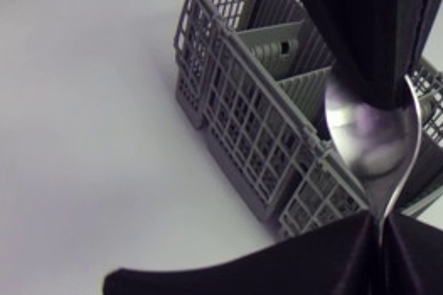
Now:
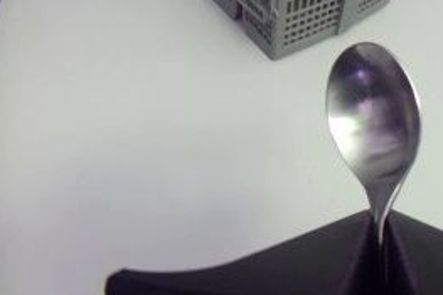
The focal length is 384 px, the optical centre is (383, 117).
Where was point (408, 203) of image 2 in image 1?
out of view
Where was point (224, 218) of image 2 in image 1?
out of view
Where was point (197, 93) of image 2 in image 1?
out of view
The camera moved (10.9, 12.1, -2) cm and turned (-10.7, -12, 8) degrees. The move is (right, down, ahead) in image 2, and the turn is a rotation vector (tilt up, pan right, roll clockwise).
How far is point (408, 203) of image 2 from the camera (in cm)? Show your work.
In image 1: out of view, so can't triangulate
Estimated depth ~ 25.9 cm
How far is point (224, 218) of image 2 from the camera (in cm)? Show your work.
In image 1: out of view, so can't triangulate
Estimated depth ~ 22.1 cm
